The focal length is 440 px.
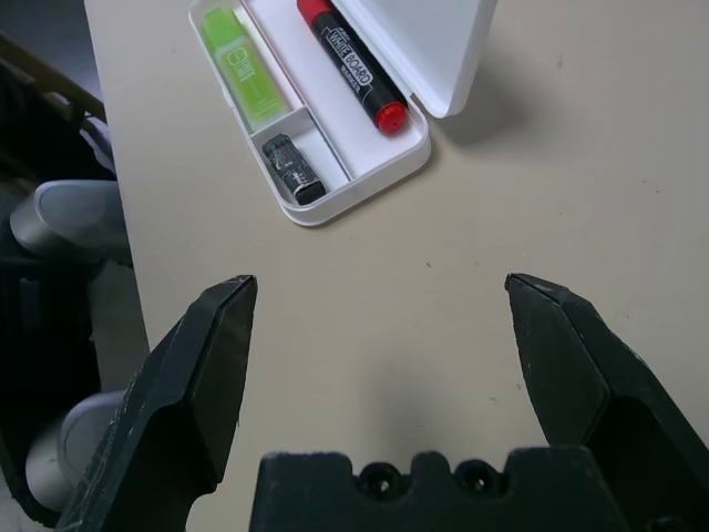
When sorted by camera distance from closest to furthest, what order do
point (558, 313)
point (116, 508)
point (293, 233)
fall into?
point (116, 508) → point (558, 313) → point (293, 233)

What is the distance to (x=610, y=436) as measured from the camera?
0.079 metres

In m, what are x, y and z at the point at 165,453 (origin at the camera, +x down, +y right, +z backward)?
(0.033, -0.032, -0.075)

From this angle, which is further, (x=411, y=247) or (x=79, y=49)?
(x=79, y=49)

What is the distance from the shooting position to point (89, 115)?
1208 mm

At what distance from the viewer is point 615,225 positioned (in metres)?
0.191

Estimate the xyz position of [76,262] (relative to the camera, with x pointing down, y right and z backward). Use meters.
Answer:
(-0.004, -0.277, -0.442)

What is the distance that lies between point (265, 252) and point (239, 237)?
0.060 ft

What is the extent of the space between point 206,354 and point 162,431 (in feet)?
0.054

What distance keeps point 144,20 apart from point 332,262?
0.846 feet

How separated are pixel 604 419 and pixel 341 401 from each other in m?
0.125

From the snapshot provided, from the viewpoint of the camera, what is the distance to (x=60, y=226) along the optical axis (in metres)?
0.415

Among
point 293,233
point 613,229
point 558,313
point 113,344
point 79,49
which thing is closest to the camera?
point 558,313

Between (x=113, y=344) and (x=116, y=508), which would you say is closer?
(x=116, y=508)

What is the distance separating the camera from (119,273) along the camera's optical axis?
1.557 ft

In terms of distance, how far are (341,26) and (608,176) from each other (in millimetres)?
169

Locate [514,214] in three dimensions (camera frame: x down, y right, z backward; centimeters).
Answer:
(-2.4, 7.8, -20.4)

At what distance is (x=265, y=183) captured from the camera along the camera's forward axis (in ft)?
0.798

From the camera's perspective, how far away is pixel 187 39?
1.003ft

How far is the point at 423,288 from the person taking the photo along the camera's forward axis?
0.657ft

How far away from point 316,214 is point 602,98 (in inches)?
6.09

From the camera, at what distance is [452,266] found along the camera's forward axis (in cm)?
20.1
